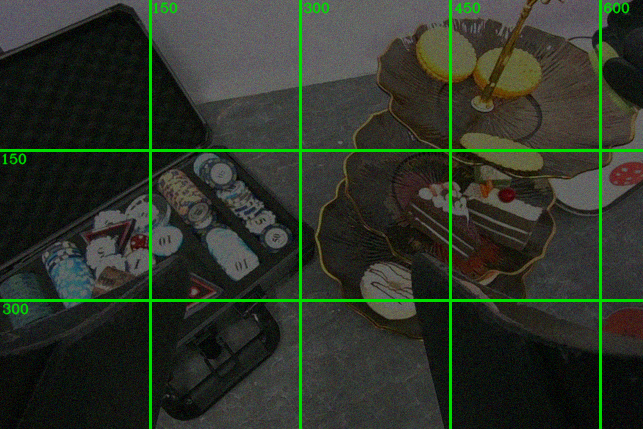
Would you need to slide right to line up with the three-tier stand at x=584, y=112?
yes
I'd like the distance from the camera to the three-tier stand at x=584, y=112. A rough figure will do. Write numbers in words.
twenty-seven centimetres
